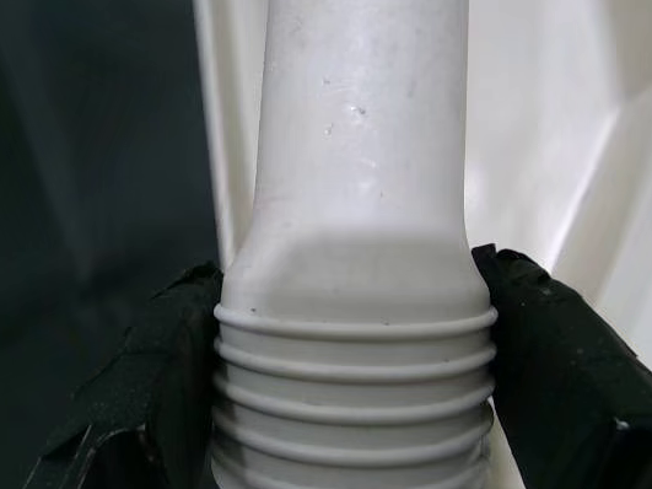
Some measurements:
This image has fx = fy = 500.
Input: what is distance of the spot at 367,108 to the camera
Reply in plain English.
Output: The distance from the camera to the spot at 367,108 is 7.9 centimeters.
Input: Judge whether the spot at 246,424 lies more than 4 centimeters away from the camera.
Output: Yes
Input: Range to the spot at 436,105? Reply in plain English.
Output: Seen from the camera, the spot at 436,105 lies at a depth of 8.3 centimeters.
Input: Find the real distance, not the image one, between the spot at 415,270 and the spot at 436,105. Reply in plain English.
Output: In the real scene, the spot at 415,270 and the spot at 436,105 are separated by 2.9 centimeters, point to point.
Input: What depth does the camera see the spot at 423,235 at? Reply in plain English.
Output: By my estimate, the spot at 423,235 is 7.7 centimeters from the camera.
